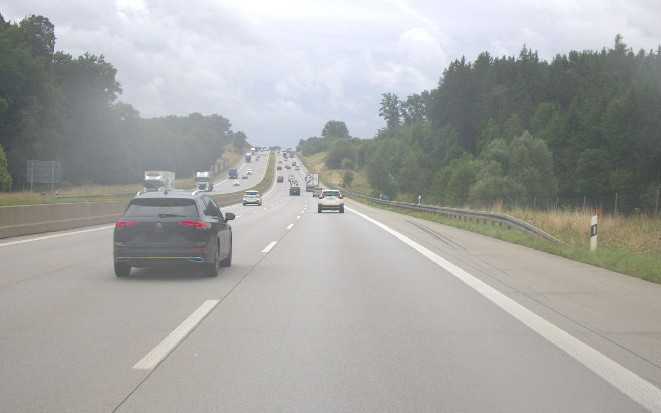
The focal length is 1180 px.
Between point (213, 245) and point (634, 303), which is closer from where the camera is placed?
point (634, 303)

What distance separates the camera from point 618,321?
45.2 feet

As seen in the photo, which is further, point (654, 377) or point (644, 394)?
point (654, 377)

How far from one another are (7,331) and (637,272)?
1274 centimetres

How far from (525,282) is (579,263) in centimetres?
576

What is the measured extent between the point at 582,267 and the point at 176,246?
951 centimetres

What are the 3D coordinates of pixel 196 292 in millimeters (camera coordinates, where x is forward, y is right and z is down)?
(17042, -1903, 1300)

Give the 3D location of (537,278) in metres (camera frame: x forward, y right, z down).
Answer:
(20.14, 3.57, 1.29)

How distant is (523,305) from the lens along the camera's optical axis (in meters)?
15.5

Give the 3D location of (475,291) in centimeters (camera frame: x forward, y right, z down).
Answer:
(1758, 220, 132)

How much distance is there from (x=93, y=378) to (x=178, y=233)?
7.64 metres

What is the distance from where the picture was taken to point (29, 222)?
38.2 meters

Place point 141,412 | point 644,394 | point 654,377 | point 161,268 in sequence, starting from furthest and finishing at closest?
point 161,268 → point 654,377 → point 644,394 → point 141,412

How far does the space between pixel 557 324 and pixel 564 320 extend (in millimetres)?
464

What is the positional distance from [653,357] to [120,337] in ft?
17.1

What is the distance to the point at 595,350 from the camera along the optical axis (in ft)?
36.9

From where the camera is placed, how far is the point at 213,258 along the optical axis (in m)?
17.9

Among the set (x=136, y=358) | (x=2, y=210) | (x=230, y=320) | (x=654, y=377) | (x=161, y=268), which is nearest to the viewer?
(x=654, y=377)

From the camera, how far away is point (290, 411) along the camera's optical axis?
8.06 meters

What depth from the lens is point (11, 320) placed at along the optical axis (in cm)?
1344

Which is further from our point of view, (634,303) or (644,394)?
(634,303)

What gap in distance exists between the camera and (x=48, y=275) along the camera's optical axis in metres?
20.1

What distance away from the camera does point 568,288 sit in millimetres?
18303
